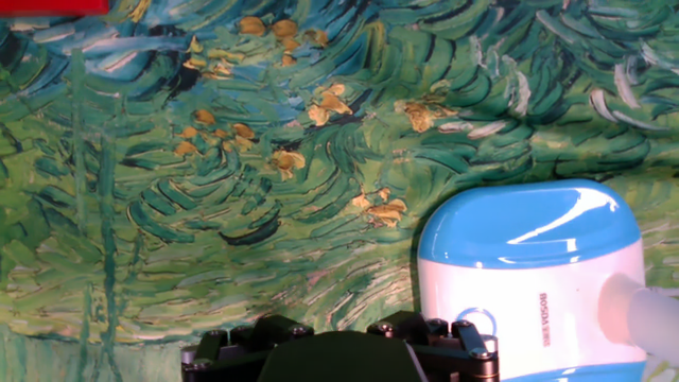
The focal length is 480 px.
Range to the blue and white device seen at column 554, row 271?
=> roughly 316 mm
